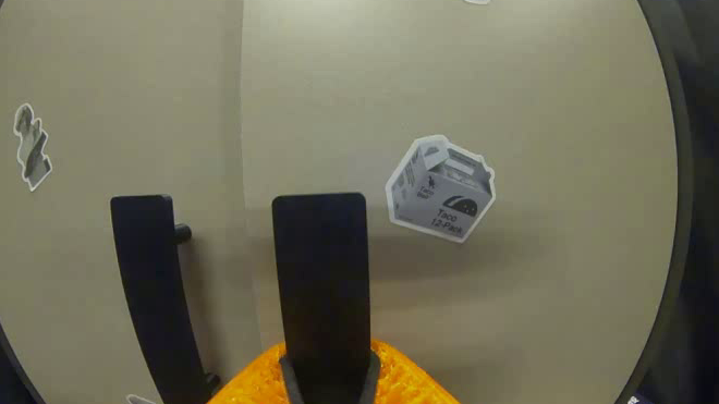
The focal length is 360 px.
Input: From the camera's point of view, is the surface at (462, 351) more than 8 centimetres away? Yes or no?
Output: Yes.
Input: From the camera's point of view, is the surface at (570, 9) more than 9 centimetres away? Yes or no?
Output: Yes.
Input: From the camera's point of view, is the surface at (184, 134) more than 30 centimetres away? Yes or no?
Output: No.
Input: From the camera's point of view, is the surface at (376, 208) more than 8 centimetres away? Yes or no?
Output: Yes.
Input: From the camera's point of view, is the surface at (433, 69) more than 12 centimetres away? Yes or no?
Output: Yes.
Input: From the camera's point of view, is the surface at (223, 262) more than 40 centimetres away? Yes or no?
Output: No.
